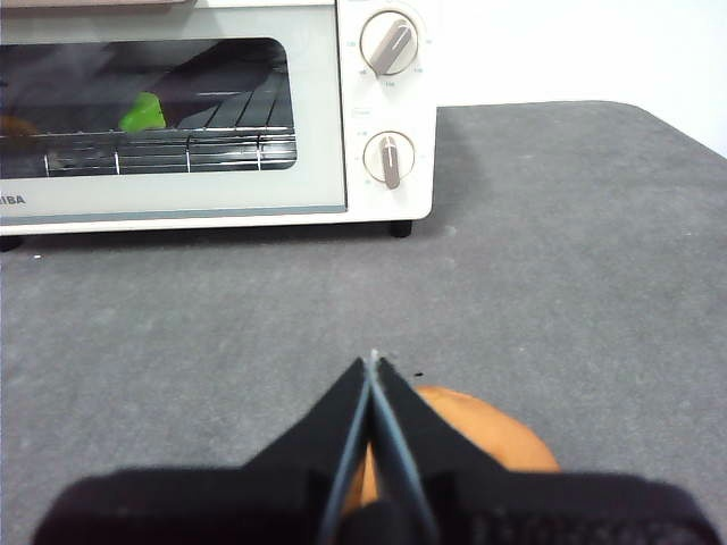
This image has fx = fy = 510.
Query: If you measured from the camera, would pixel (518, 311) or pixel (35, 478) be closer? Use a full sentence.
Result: Between pixel (518, 311) and pixel (35, 478), the one closer to the camera is pixel (35, 478).
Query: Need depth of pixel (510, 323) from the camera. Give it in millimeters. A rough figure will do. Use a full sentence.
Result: Seen from the camera, pixel (510, 323) lies at a depth of 335 mm.
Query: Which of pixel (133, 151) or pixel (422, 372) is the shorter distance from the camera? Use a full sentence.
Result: Of pixel (133, 151) and pixel (422, 372), the shallower in depth is pixel (422, 372).
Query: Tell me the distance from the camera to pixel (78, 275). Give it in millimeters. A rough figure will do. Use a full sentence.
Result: The depth at pixel (78, 275) is 381 mm.
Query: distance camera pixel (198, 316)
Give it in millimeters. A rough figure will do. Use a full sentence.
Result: The depth at pixel (198, 316) is 341 mm.
